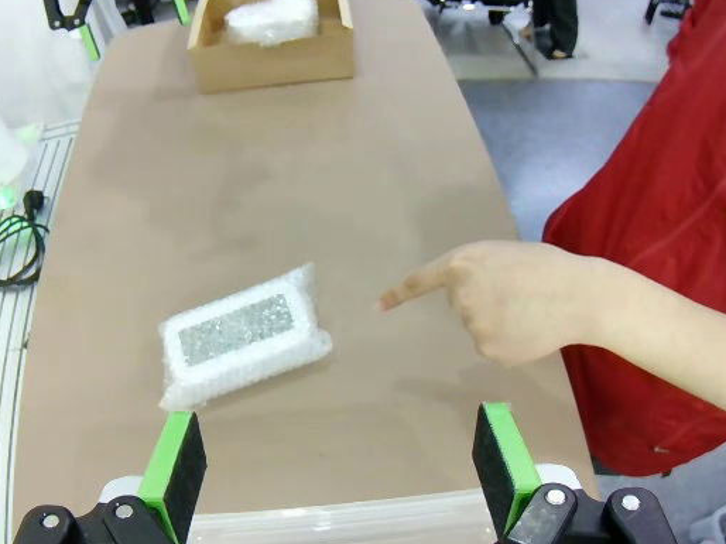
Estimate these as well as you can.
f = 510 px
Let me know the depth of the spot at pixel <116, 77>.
Maybe 78.0 cm.

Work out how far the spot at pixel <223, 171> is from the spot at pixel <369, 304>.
It comes to 27.3 cm.

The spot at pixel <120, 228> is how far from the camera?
Roughly 60.4 cm.

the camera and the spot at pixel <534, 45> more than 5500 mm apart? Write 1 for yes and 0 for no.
0

